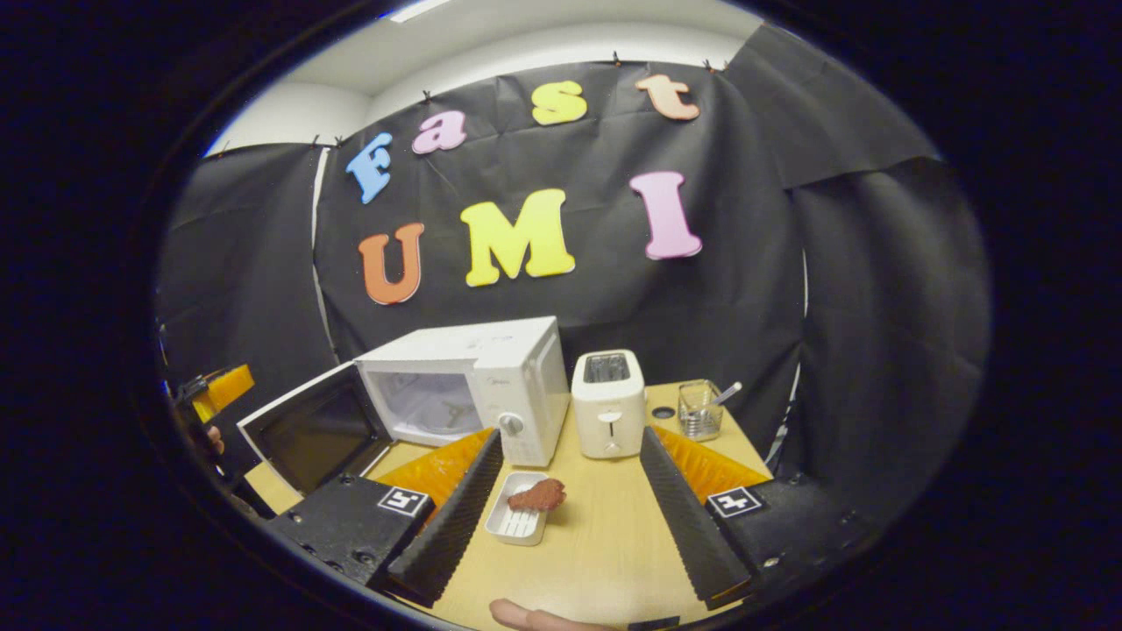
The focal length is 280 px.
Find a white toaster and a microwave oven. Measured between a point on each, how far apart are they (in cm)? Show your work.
White toaster: pixel (609, 393), depth ≈ 44.6 cm
Microwave oven: pixel (465, 369), depth ≈ 44.6 cm
Gap across the image ≈ 24.2 cm
Depth gap = 44.6 - 44.6 = 0.0 cm
Straight-line distance = sqrt(gap across the image^2 + depth gap^2) = sqrt(24.2^2 + 0.0^2) = 24.2 cm
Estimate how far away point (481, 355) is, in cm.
46.5
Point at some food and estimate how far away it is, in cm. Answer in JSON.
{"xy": [543, 498], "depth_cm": 30.8}
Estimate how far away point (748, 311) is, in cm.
75.9
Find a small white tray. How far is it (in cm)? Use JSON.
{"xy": [515, 527], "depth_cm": 29.9}
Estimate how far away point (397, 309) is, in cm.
89.9
